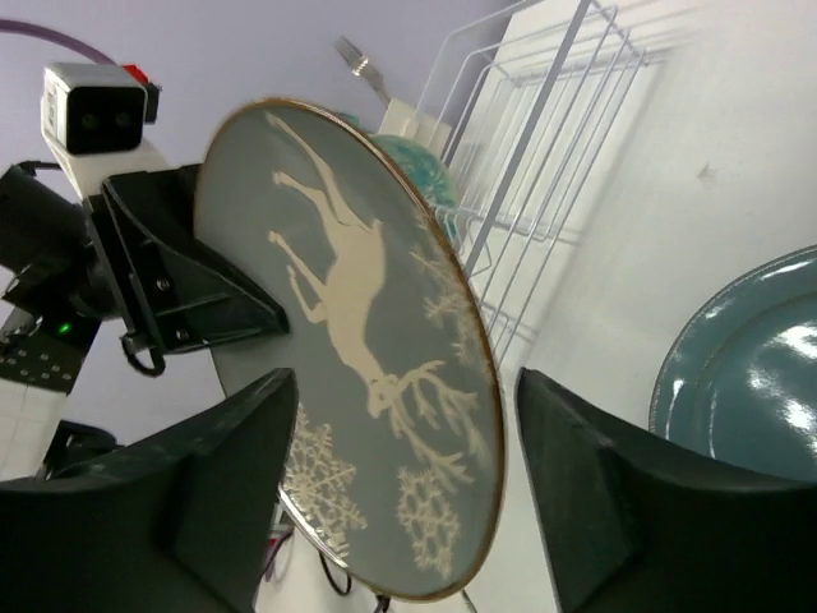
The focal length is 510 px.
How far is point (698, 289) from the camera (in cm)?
37.4
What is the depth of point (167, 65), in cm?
67.6
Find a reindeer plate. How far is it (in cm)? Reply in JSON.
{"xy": [392, 484], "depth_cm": 20.3}
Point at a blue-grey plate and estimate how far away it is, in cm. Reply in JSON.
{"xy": [735, 386], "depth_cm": 31.8}
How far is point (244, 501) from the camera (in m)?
0.100
